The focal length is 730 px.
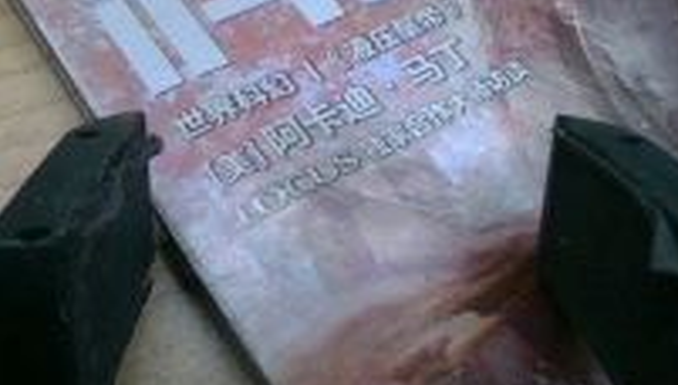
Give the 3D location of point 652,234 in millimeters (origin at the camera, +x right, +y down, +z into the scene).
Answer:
(30, 4, 75)

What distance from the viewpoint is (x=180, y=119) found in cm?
11.4

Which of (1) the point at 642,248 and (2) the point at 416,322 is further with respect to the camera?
(2) the point at 416,322

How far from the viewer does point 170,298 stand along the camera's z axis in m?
0.104

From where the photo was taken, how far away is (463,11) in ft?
0.444

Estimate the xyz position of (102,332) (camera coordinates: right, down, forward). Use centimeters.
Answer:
(-2.4, 1.4, 7.5)

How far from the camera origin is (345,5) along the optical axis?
0.433 feet

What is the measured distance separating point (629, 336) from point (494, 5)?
77 mm

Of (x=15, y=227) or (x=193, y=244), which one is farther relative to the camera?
(x=193, y=244)

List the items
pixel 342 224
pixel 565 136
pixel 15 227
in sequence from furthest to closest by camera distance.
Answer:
1. pixel 342 224
2. pixel 565 136
3. pixel 15 227

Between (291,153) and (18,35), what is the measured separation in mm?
54

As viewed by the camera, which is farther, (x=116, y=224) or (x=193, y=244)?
(x=193, y=244)

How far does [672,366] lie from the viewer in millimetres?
72

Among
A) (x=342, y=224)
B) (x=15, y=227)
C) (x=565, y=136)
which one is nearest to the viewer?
(x=15, y=227)

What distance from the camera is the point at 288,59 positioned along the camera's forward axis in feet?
0.406

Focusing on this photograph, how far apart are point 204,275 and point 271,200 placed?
0.015 metres

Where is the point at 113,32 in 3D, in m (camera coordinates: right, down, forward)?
(-0.039, -0.028, 0.121)

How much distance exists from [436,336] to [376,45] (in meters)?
0.052

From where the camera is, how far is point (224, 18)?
0.413 ft

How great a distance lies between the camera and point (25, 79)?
11.9 centimetres

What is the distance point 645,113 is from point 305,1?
0.060 metres

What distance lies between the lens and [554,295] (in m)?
0.094

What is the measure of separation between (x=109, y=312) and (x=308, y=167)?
4.5 centimetres
